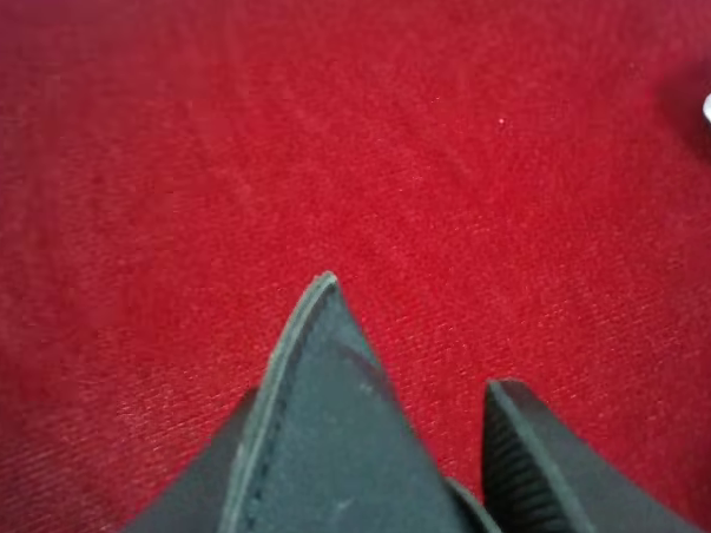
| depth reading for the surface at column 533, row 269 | 309 mm. |
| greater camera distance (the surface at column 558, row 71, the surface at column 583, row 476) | The surface at column 558, row 71. |
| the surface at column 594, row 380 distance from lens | 299 mm. |
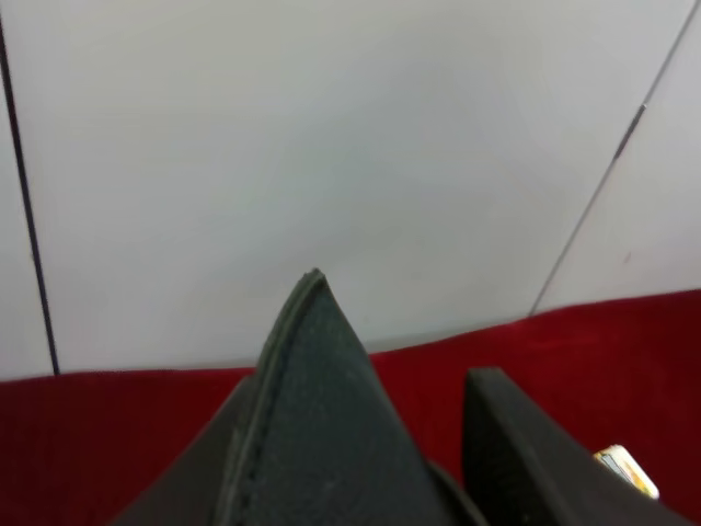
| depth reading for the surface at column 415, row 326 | 537 mm. |
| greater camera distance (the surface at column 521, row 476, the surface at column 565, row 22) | The surface at column 565, row 22. |
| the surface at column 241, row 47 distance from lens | 325 mm. |
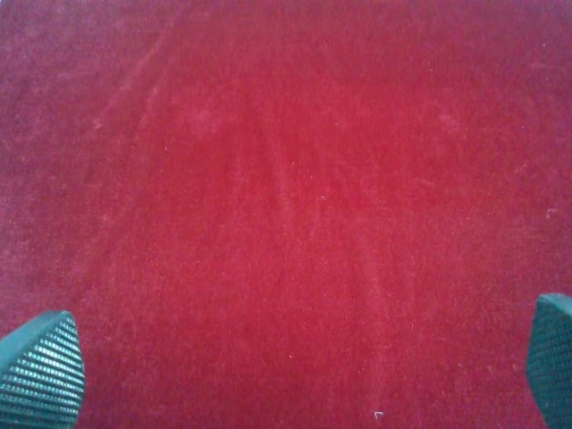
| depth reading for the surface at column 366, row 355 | 371 mm. |
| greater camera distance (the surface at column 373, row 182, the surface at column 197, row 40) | The surface at column 197, row 40. |
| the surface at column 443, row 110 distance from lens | 504 mm. |
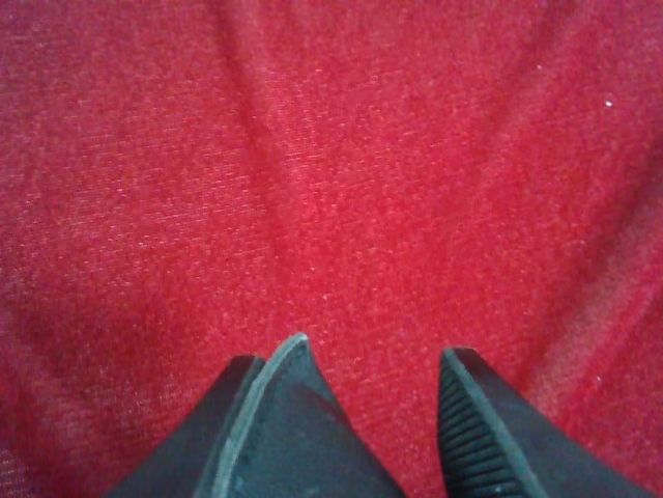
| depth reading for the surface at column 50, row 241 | 186 mm. |
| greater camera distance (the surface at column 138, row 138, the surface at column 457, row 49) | The surface at column 457, row 49. |
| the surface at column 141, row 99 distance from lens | 200 mm. |
